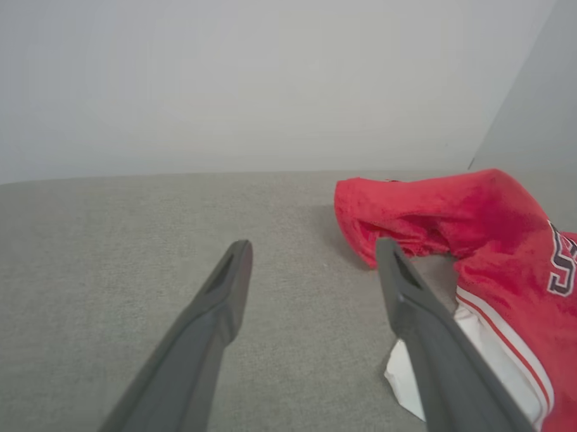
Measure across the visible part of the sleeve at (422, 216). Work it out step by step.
Physical size ≈ 18.0 cm
Edge pixels: (339, 225), (538, 205)
Size in pixels = √((538 - 339)² + (225 - 205)²) = 200 px
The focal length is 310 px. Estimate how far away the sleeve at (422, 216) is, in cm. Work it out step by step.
Distance = focal length · physical size / size in pixels = 310 · 18.0 / 200 = 27.9 cm
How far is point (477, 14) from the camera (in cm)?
54.3
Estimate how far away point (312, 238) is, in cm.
32.2
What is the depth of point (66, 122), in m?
0.451
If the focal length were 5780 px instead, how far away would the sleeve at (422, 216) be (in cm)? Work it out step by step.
Distance = focal length · physical size / size in pixels = 5780 · 18.0 / 200 = 520.2 cm
